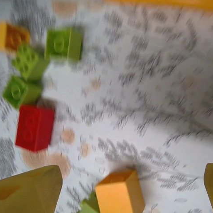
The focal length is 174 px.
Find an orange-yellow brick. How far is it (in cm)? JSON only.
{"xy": [119, 191], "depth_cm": 14.9}
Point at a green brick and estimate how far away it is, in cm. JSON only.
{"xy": [89, 205], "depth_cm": 16.2}
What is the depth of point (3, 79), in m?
0.238
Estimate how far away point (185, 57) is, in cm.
16.2
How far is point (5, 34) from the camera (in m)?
0.193
